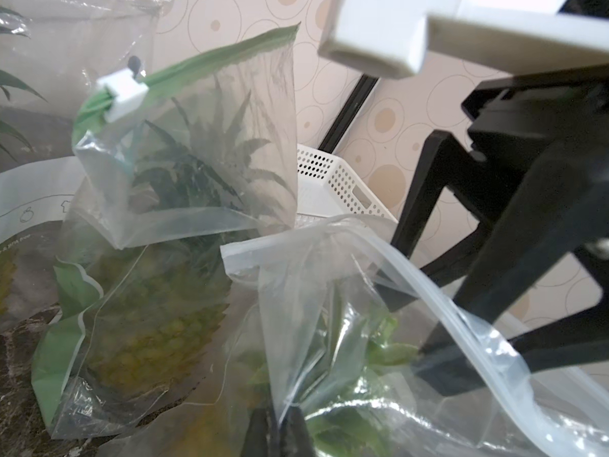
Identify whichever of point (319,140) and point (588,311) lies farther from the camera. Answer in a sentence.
The more distant is point (319,140).
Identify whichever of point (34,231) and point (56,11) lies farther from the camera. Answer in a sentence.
The more distant is point (34,231).
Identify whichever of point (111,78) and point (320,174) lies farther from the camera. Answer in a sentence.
The more distant is point (320,174).
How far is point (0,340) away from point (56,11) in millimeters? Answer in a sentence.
I get 251 millimeters.
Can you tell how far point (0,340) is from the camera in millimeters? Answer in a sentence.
I'd say 264 millimeters.
